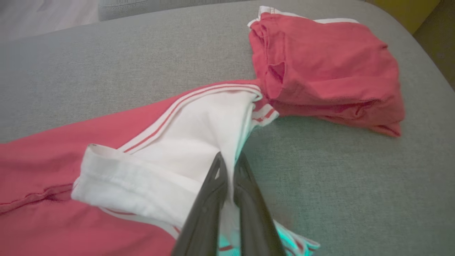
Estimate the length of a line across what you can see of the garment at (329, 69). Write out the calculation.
True size ≈ 13.5 cm
Edges: (252, 55), (399, 82)
Size in the image = √((399 - 252)² + (82 - 55)²) = 149 px
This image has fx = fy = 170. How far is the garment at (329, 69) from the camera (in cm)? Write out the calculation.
Distance = focal length × true size / size in the image = 170 × 13.5 / 149 = 15.4 cm
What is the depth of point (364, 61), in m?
0.168
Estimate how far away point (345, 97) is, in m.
0.136
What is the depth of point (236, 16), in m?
0.274
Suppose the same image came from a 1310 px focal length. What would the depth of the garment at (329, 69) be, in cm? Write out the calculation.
Distance = focal length × true size / size in the image = 1310 × 13.5 / 149 = 118.7 cm
